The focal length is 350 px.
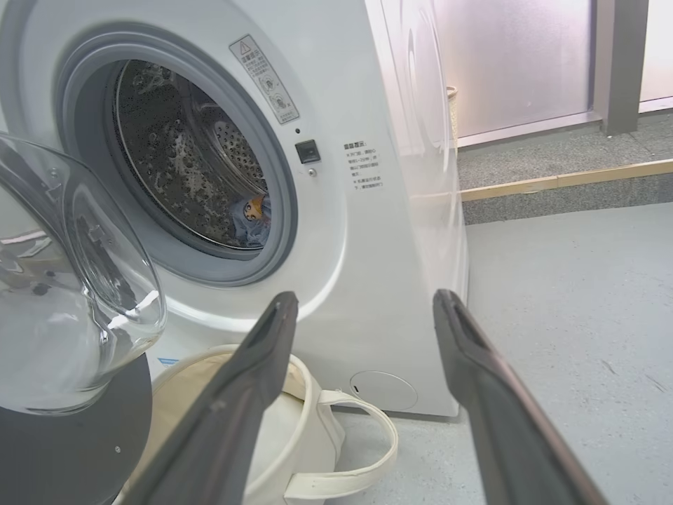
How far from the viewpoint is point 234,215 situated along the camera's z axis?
597 millimetres

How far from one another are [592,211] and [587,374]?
0.551m

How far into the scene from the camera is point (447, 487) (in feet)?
1.607

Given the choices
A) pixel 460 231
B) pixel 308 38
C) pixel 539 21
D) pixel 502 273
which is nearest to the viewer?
pixel 308 38

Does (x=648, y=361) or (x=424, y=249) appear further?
(x=648, y=361)

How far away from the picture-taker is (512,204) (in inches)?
38.22

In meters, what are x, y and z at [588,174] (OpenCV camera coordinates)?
(0.676, -0.208, 0.864)

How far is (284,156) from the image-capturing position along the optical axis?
393 millimetres

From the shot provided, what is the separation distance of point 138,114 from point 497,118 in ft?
3.528

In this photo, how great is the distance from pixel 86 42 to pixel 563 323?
859mm

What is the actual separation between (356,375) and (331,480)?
198 millimetres

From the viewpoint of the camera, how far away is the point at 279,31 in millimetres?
302

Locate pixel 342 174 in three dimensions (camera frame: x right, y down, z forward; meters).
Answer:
(0.006, -0.080, 0.359)

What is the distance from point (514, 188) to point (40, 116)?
101.9 centimetres

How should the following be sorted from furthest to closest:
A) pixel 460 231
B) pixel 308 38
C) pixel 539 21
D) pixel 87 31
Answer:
pixel 539 21
pixel 460 231
pixel 87 31
pixel 308 38

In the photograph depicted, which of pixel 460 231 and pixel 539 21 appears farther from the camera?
pixel 539 21

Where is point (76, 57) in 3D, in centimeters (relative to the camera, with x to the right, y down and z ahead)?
(-29.8, -22.4, 40.4)

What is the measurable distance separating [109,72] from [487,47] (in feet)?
3.440

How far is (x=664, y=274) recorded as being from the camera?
651 mm

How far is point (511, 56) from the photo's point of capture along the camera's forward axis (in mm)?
1029

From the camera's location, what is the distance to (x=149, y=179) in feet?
1.982

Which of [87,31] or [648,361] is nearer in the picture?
[87,31]

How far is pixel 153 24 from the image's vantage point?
13.93 inches
